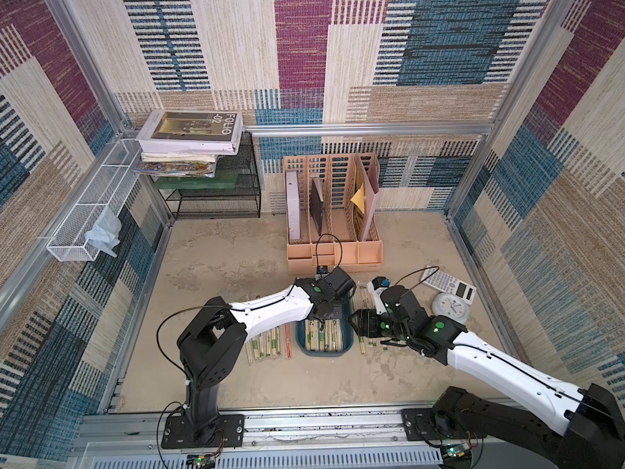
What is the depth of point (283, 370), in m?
0.848
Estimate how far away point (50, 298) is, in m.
0.681
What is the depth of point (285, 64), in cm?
82.0
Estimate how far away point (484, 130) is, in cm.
97.0
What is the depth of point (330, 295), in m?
0.686
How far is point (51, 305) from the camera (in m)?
0.685
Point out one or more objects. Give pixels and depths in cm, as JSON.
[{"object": "white box in organizer", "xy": [292, 178], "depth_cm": 107.6}, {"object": "stack of colourful magazines", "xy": [175, 165], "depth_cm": 83.9}, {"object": "aluminium front rail", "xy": [349, 429], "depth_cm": 76.6}, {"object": "yellow paper in organizer", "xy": [358, 199], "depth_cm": 91.3}, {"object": "pink desktop file organizer", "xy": [330, 221], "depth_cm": 119.1}, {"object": "crumpled white tissue", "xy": [103, 235], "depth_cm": 67.3}]
